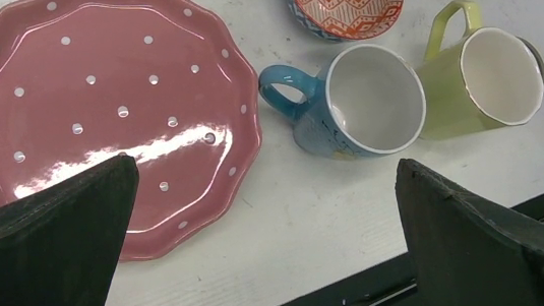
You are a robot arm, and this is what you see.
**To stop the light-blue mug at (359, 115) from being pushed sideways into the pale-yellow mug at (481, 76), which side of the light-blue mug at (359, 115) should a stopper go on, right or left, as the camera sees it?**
right

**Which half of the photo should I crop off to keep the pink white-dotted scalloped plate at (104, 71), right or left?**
right

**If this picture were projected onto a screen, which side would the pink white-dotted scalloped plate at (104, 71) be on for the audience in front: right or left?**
left

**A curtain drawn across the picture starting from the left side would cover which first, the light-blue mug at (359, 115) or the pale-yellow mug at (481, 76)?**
the light-blue mug

